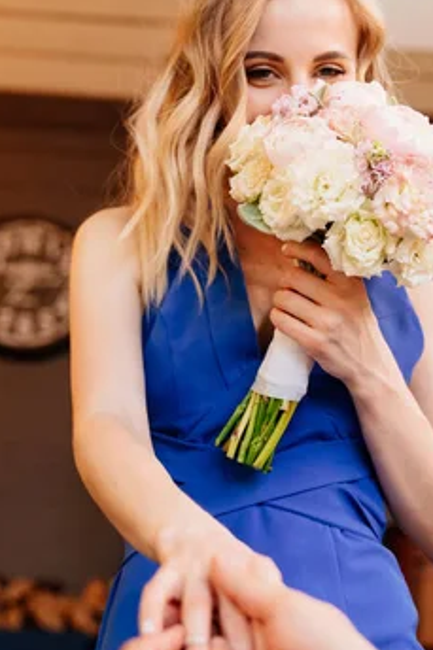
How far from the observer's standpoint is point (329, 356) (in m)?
2.15

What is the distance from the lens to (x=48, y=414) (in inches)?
326

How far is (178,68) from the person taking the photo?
241 cm

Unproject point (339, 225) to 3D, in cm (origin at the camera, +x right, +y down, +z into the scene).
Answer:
(15, -12, 216)

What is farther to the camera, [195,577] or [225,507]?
[225,507]

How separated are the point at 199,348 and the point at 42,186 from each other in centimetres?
621

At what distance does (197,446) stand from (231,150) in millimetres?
384

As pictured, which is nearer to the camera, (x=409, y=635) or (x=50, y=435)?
(x=409, y=635)

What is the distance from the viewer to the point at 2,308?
8.25 m

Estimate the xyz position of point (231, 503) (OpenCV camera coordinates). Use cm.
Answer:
(2, 22, 216)

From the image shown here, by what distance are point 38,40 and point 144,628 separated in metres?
6.52

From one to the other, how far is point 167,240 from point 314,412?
0.30 meters

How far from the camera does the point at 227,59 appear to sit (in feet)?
7.41

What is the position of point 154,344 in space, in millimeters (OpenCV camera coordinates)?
(-81, 26, 2259)

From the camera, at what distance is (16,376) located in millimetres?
8296

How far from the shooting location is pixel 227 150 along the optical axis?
2.29 m

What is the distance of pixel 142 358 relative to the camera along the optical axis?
7.43 feet

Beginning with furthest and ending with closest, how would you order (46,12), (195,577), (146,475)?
(46,12) → (146,475) → (195,577)

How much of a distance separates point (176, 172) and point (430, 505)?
563mm

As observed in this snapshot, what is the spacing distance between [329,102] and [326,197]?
0.42 feet

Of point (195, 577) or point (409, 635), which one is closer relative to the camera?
point (195, 577)

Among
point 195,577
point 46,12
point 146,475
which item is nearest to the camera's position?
point 195,577

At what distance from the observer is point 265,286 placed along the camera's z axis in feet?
7.75
